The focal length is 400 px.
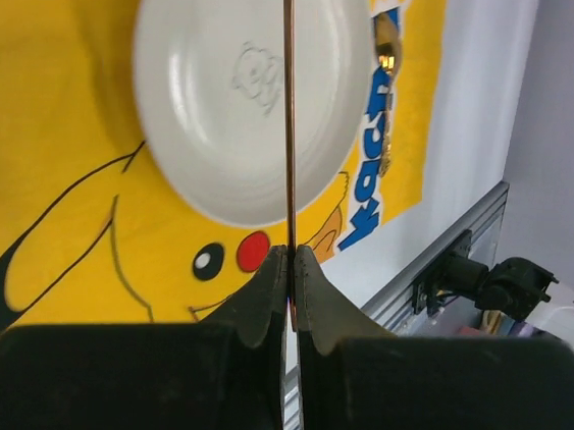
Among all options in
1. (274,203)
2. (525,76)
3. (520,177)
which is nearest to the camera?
(274,203)

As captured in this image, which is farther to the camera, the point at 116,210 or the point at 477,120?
the point at 477,120

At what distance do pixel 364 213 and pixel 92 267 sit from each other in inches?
11.12

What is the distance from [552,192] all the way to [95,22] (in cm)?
88.4

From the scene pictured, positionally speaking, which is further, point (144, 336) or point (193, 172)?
point (193, 172)

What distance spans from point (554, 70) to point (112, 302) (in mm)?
820

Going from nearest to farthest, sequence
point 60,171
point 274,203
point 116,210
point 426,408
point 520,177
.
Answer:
point 426,408 → point 60,171 → point 116,210 → point 274,203 → point 520,177

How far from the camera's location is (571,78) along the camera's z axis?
69.8 centimetres

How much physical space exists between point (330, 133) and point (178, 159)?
14.1 cm

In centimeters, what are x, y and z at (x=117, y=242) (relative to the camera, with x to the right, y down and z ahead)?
(-9.7, 1.5, 22.8)

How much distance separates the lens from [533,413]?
0.030m

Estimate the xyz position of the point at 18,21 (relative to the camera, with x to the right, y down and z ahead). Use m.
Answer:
(-0.112, -0.081, 0.164)

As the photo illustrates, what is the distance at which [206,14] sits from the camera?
218 mm

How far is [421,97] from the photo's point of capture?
44.0cm

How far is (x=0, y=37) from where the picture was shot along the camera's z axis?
16.1 cm

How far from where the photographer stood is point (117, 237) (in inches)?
8.96

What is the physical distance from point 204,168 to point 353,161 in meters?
0.176

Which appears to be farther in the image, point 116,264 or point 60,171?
point 116,264

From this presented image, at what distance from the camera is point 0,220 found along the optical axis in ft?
0.598

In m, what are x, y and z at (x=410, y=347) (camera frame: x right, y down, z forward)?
(0.010, 0.011, 0.033)

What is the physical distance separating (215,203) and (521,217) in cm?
83.3

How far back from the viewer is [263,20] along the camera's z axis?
0.248 meters

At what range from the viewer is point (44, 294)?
20.8 centimetres
